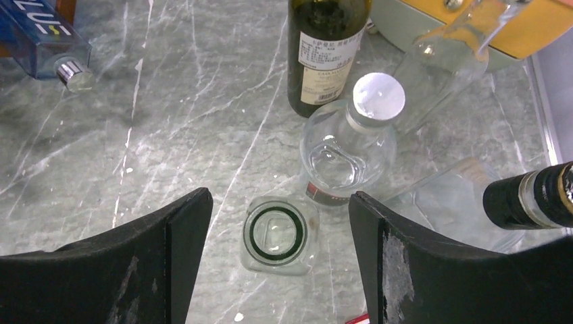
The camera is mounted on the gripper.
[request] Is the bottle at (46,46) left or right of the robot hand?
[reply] left
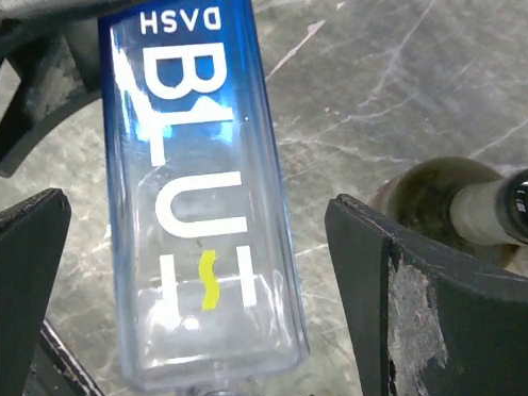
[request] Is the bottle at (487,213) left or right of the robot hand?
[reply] right
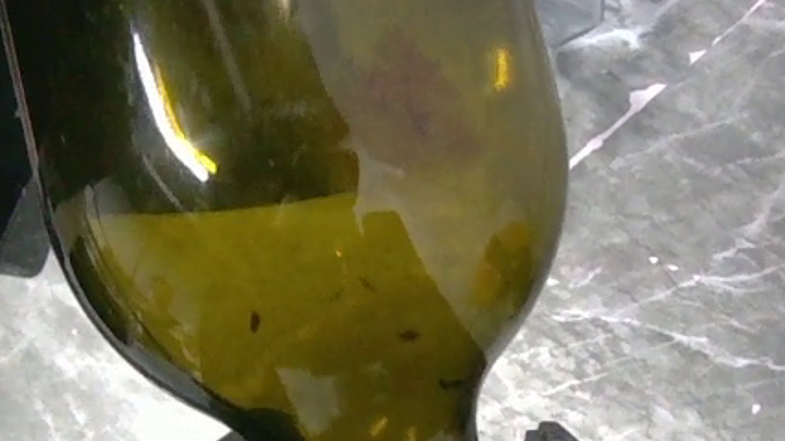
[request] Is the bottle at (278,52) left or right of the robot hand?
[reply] left
